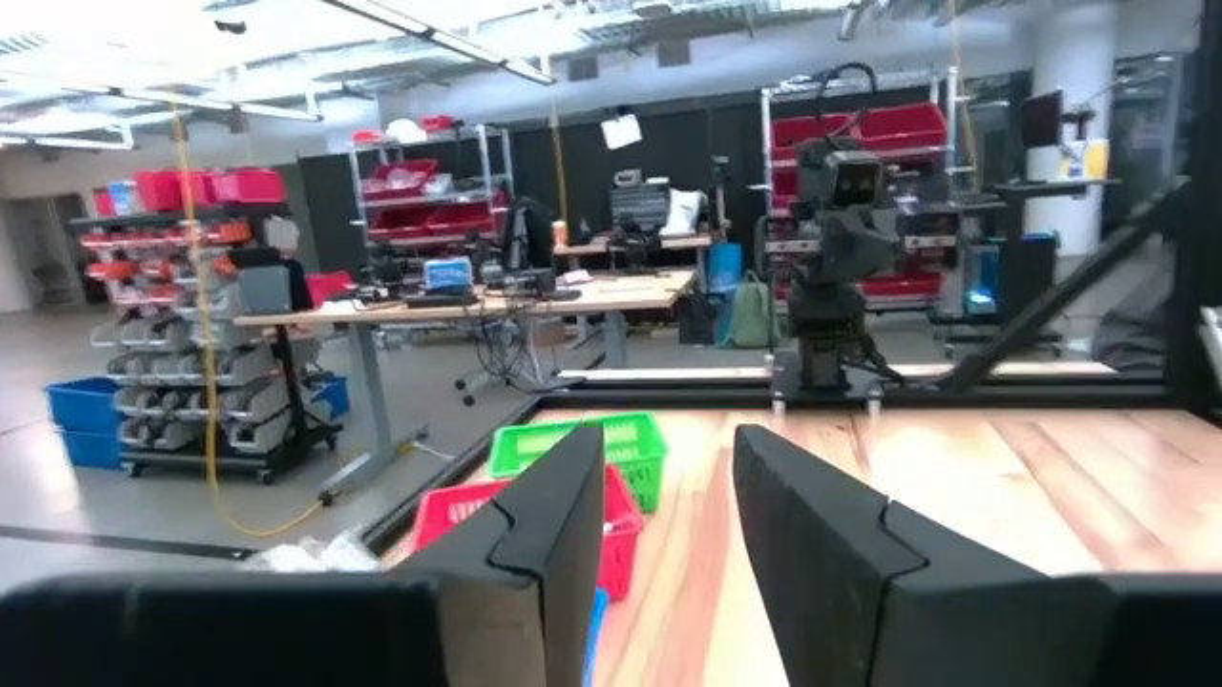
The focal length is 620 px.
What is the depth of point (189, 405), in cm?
285.2
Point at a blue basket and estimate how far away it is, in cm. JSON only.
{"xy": [83, 411], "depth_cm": 308.5}
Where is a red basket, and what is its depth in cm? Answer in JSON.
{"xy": [455, 499], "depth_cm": 48.4}
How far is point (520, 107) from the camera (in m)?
4.964
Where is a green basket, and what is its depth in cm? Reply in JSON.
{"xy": [634, 441], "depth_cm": 61.5}
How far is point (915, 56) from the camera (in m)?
4.299
